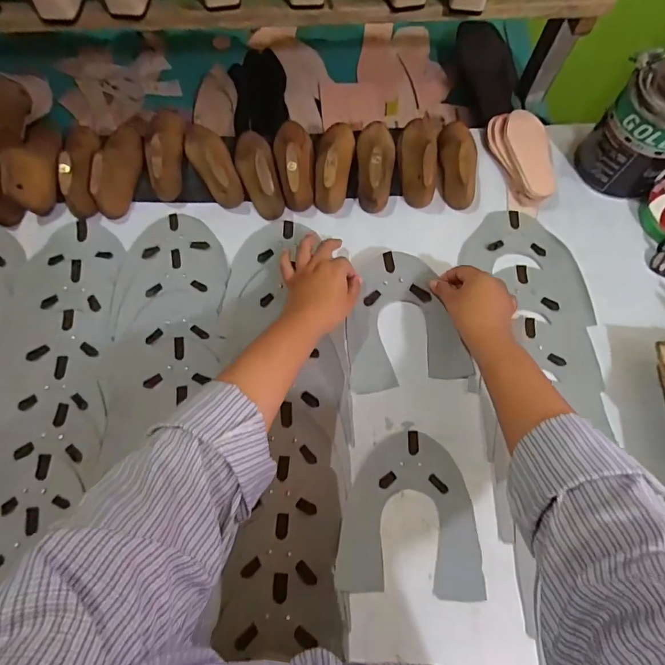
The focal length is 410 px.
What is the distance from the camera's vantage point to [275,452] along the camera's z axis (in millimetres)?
453

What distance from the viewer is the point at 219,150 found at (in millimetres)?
536

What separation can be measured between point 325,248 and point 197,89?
21.78 inches

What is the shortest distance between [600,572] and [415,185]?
0.44m

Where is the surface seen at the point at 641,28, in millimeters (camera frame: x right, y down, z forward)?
(716, -704, 962)

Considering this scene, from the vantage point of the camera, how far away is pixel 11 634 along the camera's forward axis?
0.18 meters

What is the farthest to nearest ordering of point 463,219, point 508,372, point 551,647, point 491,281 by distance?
point 463,219 → point 491,281 → point 508,372 → point 551,647

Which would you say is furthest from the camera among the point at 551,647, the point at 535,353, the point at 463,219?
the point at 463,219

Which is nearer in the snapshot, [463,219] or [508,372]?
[508,372]

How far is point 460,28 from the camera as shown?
786 millimetres

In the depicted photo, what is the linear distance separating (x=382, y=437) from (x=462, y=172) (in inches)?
13.23

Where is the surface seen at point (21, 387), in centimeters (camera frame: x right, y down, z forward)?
(-35.9, 6.3, 48.0)

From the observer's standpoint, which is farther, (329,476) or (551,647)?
(329,476)

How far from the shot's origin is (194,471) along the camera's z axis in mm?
287

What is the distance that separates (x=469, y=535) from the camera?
436 mm

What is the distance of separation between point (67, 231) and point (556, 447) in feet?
1.99

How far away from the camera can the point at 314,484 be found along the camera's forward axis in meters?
0.45

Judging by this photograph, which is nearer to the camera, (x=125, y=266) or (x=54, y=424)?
(x=54, y=424)

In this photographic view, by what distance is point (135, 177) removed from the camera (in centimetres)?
56.1

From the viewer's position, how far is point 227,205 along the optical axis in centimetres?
55.4

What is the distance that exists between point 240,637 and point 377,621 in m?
0.13

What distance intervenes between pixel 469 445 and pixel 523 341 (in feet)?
0.46

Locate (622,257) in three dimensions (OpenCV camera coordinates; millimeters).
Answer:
(371, -96, 531)
